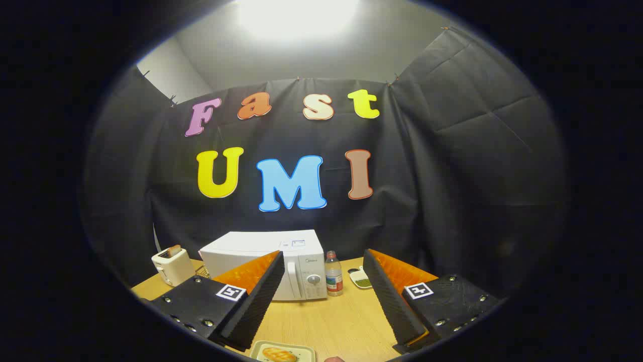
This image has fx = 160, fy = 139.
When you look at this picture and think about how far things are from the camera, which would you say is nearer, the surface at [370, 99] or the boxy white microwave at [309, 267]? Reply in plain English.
Pretty sure it's the boxy white microwave at [309, 267].

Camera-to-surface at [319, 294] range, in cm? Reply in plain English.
Depth: 41.9 cm.

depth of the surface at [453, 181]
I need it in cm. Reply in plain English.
Roughly 55.8 cm.

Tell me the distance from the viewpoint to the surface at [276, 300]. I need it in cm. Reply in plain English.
42.5 cm.

